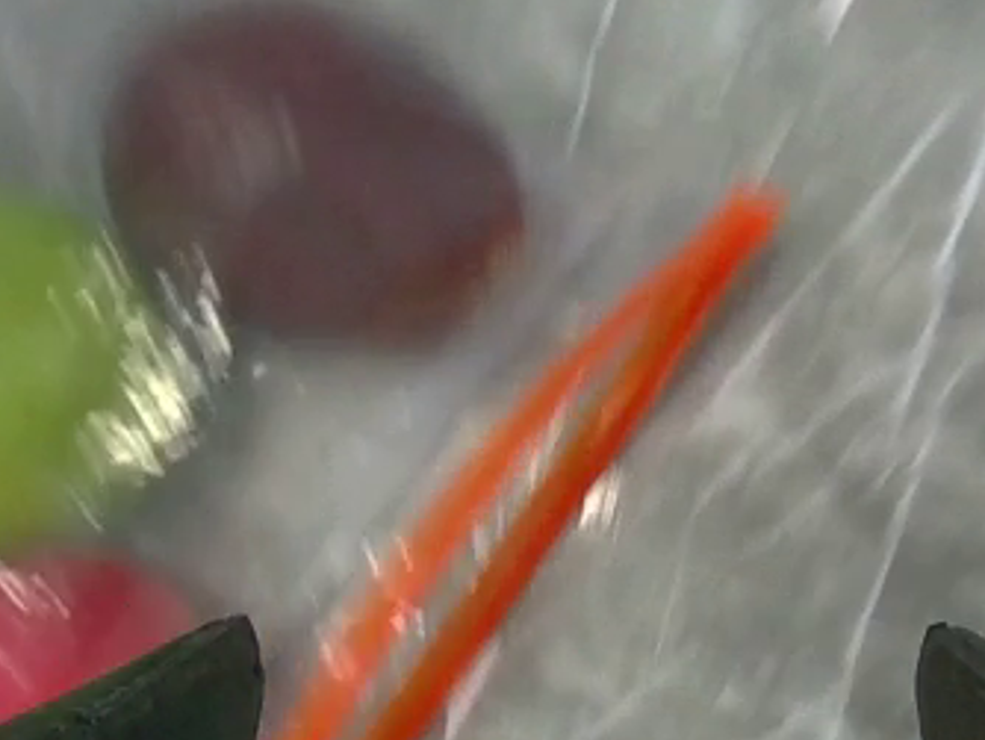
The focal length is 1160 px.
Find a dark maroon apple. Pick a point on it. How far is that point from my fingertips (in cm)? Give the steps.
Where the fingertips would meet: pixel (583, 651), depth ≈ 14.9 cm
Dark maroon apple: pixel (290, 151), depth ≈ 29.3 cm
Ahead = object depth - fingertip depth = 29.3 - 14.9 = 14.4 cm
Right of the fingertips ≈ -7.9 cm
Down from the fingertips ≈ -10.8 cm
Distance = √(ahead² + right² + down²) = √(14.4² + (-7.9)² + (-10.8)²) = 19.7 cm
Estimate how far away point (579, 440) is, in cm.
28.4
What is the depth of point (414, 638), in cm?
28.4
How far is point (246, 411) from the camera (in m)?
0.290
